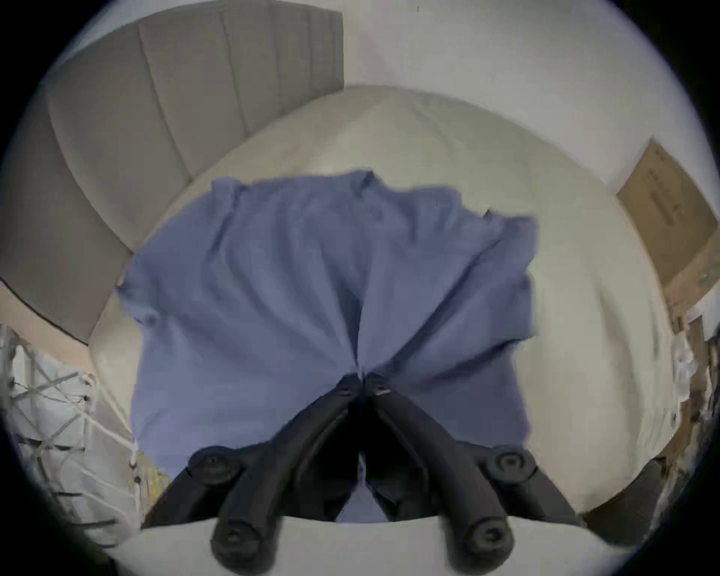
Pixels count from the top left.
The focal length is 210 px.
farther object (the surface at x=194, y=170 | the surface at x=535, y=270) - The surface at x=194, y=170.
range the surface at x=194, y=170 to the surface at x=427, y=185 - 38.6 centimetres.
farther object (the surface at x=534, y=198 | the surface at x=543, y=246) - The surface at x=534, y=198.
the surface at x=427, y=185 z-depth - 28.1 centimetres.
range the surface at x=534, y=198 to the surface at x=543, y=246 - 16.9 centimetres.
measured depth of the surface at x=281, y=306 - 17.3 centimetres.
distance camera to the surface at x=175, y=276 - 18.4 centimetres.
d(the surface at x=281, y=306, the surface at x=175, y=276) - 14.7 centimetres.
